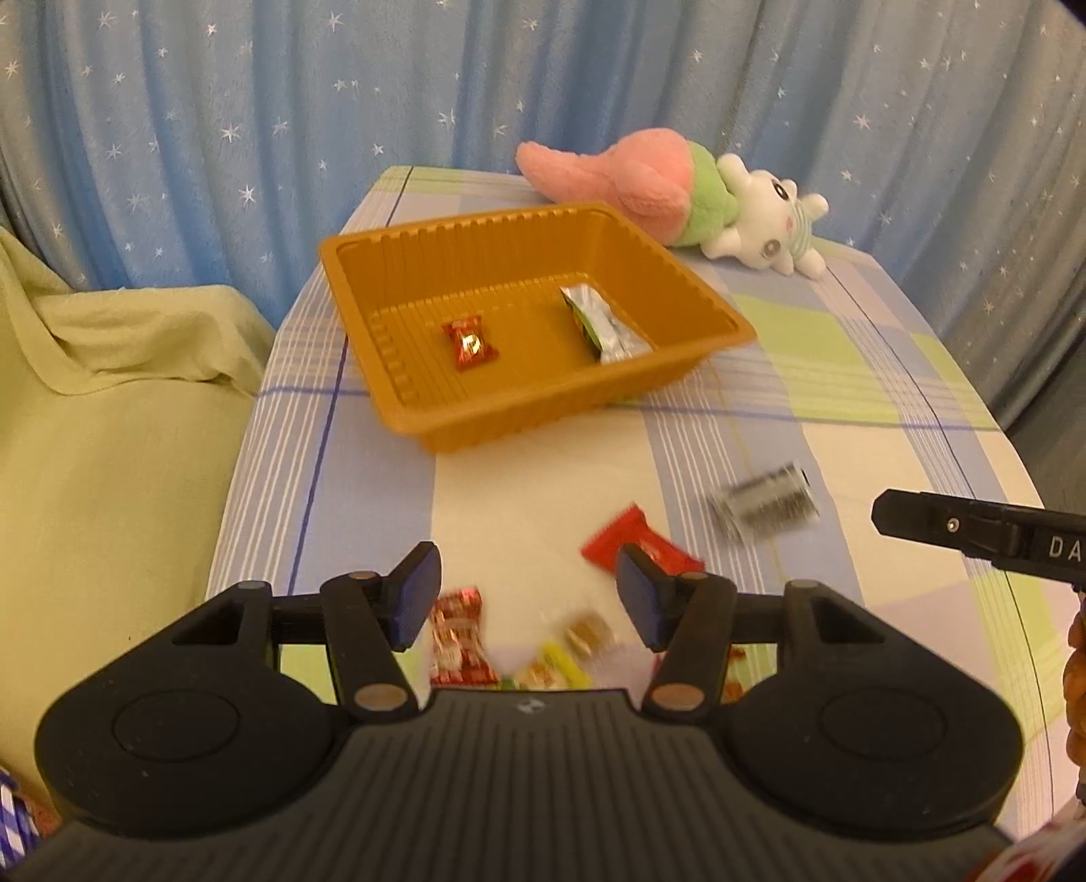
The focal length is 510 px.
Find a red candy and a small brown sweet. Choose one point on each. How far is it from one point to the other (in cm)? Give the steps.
Red candy: at (470, 344), depth ~ 36.6 cm
Small brown sweet: at (589, 631), depth ~ 25.1 cm
Offset across the image ~ 18.5 cm
Depth offset = 36.6 - 25.1 = 11.5 cm
Distance = sqrt(offset across the image**2 + depth offset**2) = sqrt(18.5**2 + 11.5**2) = 21.8 cm
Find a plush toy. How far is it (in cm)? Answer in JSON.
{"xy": [679, 197], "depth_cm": 43.8}
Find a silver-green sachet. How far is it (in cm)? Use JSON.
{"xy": [601, 324], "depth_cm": 39.0}
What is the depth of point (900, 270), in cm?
84.0
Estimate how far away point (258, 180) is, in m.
0.651
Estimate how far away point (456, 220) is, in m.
0.394
